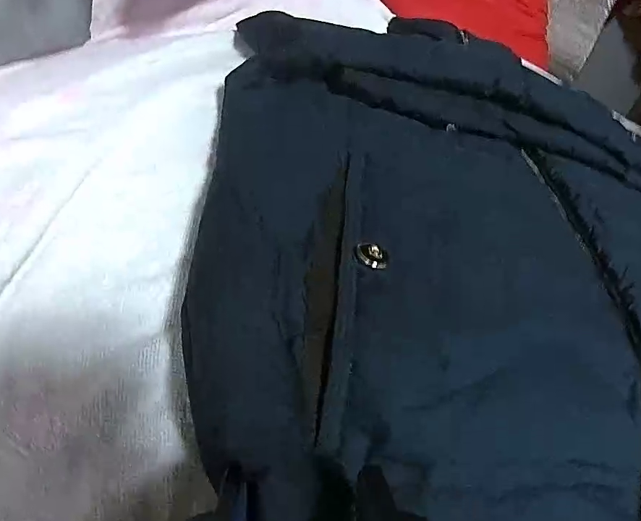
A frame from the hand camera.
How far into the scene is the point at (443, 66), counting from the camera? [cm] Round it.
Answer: 34 centimeters
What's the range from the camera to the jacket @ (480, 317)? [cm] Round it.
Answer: 18 centimeters
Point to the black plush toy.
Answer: not in frame
